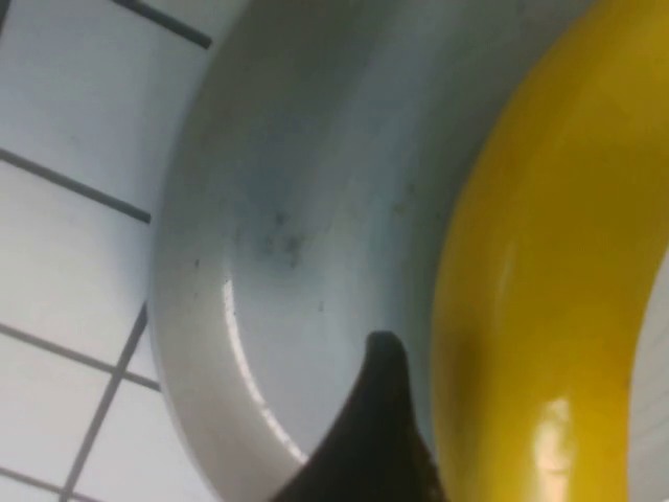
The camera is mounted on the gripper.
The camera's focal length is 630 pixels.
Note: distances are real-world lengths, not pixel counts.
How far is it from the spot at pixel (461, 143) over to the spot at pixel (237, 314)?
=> The actual distance between the spot at pixel (461, 143) and the spot at pixel (237, 314) is close to 63 millimeters.
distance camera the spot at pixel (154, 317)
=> The camera sees the spot at pixel (154, 317) at a depth of 131 millimeters.
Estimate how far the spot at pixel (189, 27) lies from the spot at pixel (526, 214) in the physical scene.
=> The direct distance between the spot at pixel (526, 214) and the spot at pixel (189, 27) works out to 77 millimeters.
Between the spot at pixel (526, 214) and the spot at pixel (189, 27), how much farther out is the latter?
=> The spot at pixel (189, 27) is more remote from the camera than the spot at pixel (526, 214) by 28 millimeters.
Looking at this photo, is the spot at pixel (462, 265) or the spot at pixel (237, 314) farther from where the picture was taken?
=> For the spot at pixel (462, 265) versus the spot at pixel (237, 314), the deeper object is the spot at pixel (237, 314).
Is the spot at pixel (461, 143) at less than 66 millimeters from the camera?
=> no
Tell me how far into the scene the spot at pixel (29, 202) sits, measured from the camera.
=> The spot at pixel (29, 202) has a depth from the camera of 141 millimeters.
